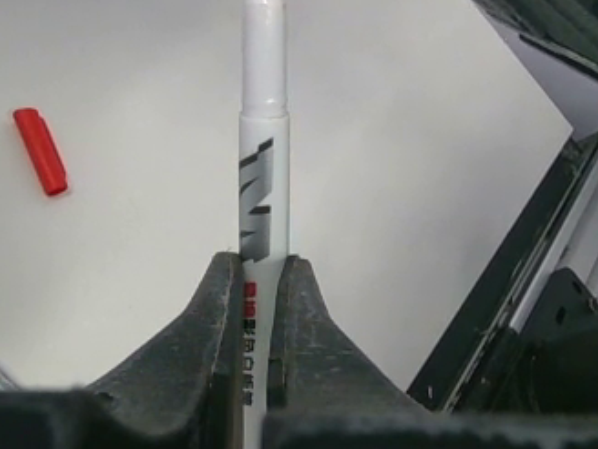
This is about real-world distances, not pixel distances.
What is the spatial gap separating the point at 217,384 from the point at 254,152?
0.06 m

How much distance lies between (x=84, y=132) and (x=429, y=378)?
239 mm

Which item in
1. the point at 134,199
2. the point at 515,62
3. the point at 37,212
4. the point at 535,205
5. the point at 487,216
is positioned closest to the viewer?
the point at 37,212

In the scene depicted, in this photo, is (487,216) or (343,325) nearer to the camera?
(343,325)

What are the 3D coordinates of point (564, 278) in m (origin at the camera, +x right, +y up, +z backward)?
(0.190, -0.038, -0.511)

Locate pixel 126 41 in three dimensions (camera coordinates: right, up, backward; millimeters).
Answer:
(-94, 100, -385)

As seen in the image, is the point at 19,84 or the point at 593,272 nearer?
the point at 19,84

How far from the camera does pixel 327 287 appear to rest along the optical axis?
1.319 feet

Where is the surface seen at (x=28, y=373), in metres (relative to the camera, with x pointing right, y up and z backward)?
(-0.111, -0.061, -0.295)

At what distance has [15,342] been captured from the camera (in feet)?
0.97

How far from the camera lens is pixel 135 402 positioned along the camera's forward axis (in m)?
0.08

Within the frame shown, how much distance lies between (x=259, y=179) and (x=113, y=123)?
24.4 centimetres

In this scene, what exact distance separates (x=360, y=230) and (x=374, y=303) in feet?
0.15

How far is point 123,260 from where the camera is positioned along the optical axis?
1.107 feet

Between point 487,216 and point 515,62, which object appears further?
point 515,62

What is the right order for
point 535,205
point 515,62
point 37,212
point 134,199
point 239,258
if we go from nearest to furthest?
point 239,258
point 37,212
point 134,199
point 535,205
point 515,62

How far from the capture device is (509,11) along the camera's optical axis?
0.14m

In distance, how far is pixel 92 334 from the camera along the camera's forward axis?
1.039ft

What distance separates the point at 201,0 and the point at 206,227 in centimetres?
14.8

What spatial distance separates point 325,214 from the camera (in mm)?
421

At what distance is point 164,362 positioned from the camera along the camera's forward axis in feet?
0.30

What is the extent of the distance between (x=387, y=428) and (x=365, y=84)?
46.6 cm

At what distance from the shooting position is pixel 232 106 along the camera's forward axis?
410 mm
